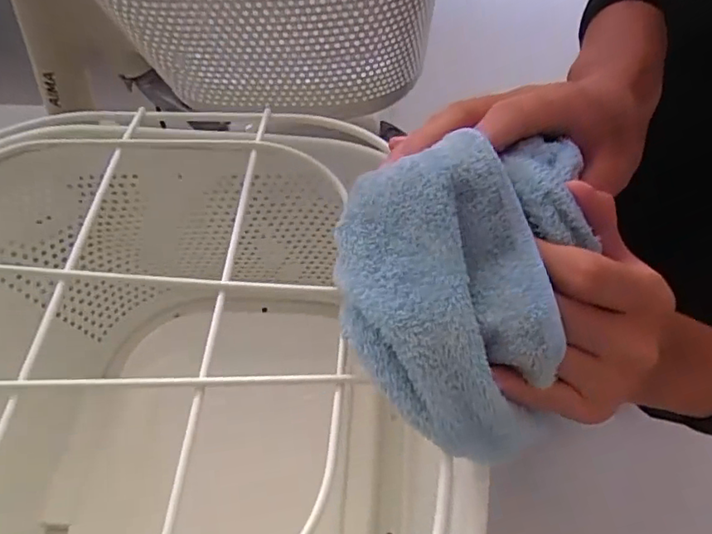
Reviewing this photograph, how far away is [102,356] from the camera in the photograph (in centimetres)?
45.1

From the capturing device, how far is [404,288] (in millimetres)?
219

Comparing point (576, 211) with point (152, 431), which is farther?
point (152, 431)

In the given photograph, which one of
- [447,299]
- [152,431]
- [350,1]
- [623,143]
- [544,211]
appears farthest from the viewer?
[152,431]

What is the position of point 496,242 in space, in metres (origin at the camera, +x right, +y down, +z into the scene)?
(0.056, -0.010, 0.229)

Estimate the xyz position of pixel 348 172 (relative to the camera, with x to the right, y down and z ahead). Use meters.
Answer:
(-0.004, -0.060, 0.364)

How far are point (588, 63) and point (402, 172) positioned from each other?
18.5cm

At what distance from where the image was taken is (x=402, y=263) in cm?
22.1

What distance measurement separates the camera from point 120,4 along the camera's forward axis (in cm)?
41.2

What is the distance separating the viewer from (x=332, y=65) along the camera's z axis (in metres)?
0.442

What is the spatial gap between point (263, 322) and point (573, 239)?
0.278 m

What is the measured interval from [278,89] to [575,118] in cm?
26.4

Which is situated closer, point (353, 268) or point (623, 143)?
point (353, 268)

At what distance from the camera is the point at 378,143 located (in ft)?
1.121

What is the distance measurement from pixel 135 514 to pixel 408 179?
0.353 m

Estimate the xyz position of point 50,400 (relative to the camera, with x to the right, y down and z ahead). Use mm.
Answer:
(-215, 94, 418)

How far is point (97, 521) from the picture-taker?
42.4cm

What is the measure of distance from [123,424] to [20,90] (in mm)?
1376

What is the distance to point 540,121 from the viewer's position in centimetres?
26.2

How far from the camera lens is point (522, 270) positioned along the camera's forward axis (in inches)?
8.81

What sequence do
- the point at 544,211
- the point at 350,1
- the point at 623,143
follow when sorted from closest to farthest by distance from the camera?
1. the point at 544,211
2. the point at 623,143
3. the point at 350,1

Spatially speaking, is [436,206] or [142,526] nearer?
[436,206]

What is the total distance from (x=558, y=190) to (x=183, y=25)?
1.012ft
